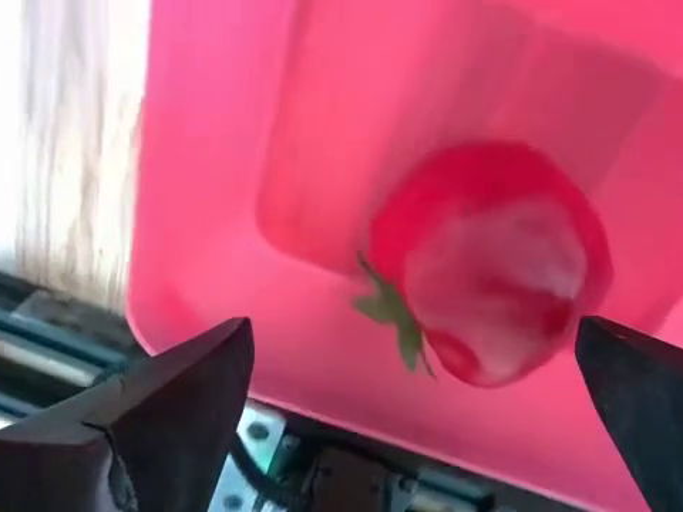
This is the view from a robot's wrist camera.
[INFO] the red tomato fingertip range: 0.034 metres.
